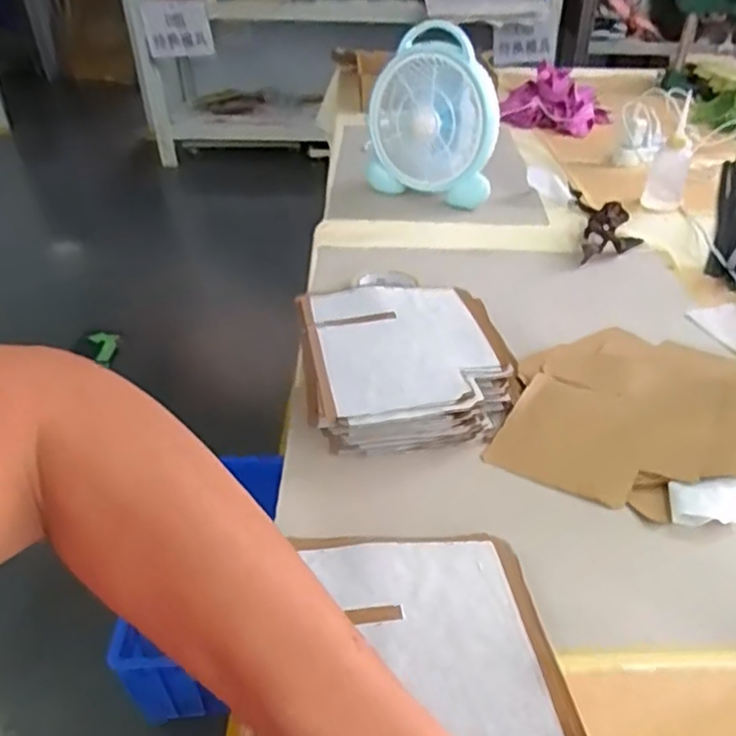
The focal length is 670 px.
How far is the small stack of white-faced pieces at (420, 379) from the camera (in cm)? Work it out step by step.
Opposite edges: (303, 369), (515, 369)
Actual span ≈ 23.1 cm
Apparent span = 515 - 303 = 212 px
Distance from the camera = focal length · actual span / apparent span = 670 · 23.1 / 212 = 73.0 cm
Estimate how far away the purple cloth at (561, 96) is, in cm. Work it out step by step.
Opposite edges: (500, 102), (609, 120)
Actual span ≈ 25.3 cm
Apparent span = √((609 - 500)² + (120 - 102)²) = 110 px
Distance from the camera = focal length · actual span / apparent span = 670 · 25.3 / 110 = 154.1 cm
